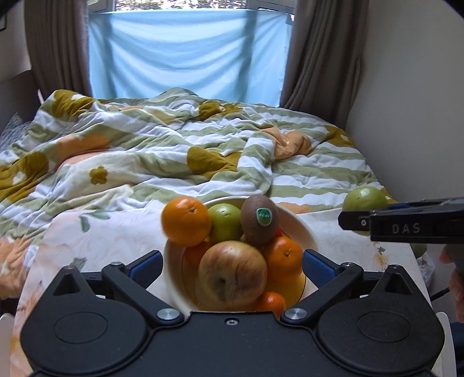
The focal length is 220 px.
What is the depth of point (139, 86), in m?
1.197
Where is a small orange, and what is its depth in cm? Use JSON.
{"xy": [271, 302], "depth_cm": 20.3}
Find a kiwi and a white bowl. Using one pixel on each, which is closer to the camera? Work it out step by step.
Kiwi: at (259, 222), depth: about 23.2 cm
White bowl: at (312, 235), depth: about 27.5 cm
Compare the depths: 23.2 < 27.5
Closer: kiwi
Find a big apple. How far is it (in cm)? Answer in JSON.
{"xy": [233, 275], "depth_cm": 18.8}
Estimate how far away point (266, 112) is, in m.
1.063
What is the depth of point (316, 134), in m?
0.890
